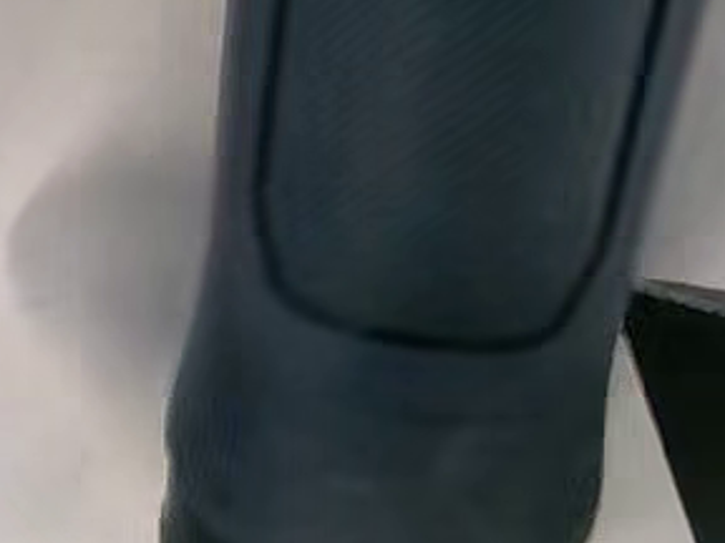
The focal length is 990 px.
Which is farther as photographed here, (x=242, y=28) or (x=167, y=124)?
(x=167, y=124)

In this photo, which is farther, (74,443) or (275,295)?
(74,443)

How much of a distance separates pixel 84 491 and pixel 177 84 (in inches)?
2.06

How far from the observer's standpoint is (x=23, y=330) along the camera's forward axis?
11.2 cm

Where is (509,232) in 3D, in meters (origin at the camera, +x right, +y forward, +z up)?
(0.010, 0.073, 0.003)

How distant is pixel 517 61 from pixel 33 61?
5.4 cm

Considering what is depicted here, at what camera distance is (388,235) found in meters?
0.07

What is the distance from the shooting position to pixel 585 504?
0.09 metres

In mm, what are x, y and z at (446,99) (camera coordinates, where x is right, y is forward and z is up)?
(6, 68, 12)

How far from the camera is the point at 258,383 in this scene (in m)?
0.08

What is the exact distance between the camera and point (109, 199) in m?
0.10

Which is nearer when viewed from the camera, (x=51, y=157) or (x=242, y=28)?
(x=242, y=28)

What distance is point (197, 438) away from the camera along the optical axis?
0.284ft

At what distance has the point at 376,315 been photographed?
0.08 metres

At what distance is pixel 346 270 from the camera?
0.07 metres

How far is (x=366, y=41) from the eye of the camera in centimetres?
6.7

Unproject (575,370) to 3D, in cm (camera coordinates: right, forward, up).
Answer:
(1.7, 8.4, -0.8)

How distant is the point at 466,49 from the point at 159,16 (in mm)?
41

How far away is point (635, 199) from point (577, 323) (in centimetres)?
1.1

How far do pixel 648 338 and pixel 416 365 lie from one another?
0.03 meters
